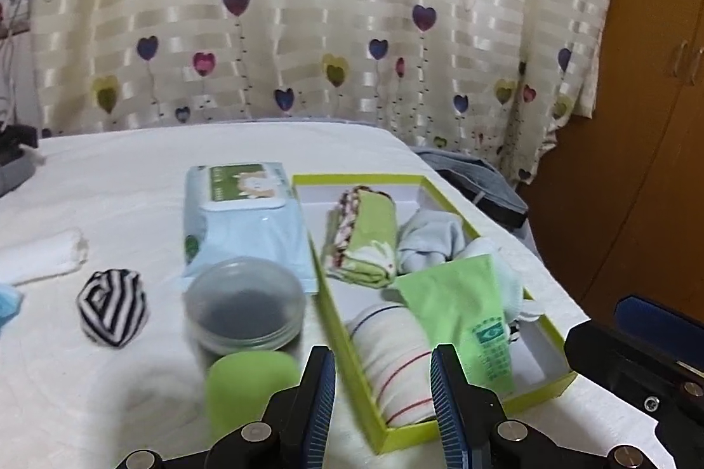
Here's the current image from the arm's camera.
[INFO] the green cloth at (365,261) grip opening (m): 0.054
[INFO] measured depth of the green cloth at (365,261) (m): 0.297
